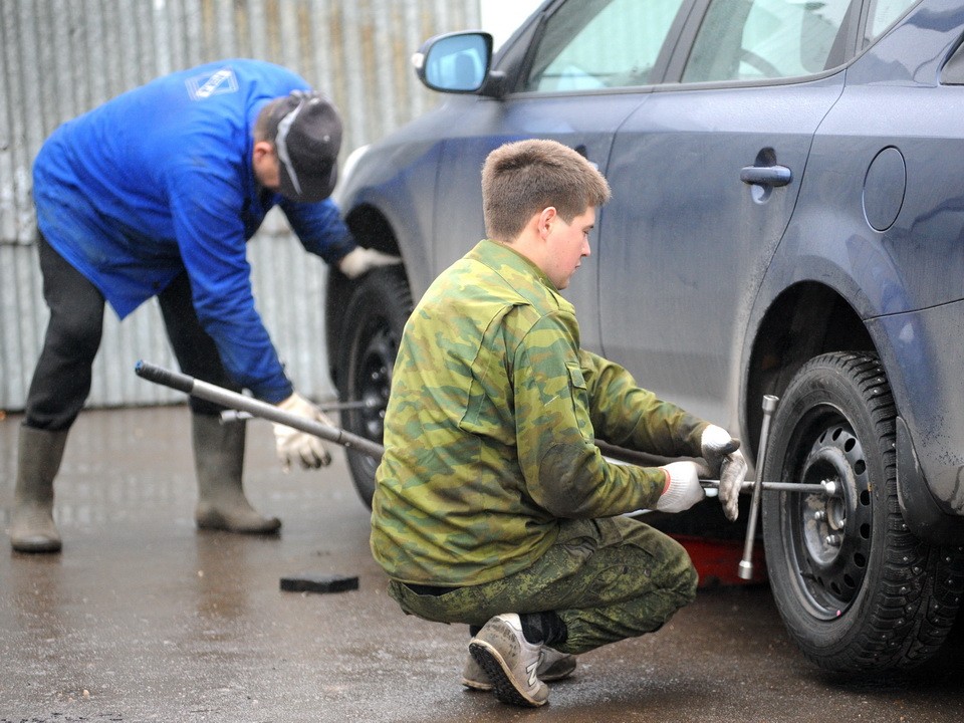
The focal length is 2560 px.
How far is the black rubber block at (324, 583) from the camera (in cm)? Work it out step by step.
Edge pixels: (279, 585), (359, 584)
Real span ≈ 24.3 cm
Span in the image = √((359 − 279)² + (585 − 584)²) = 80 px
Distance = focal length × real span / span in the image = 2560 × 24.3 / 80 = 777.6 cm
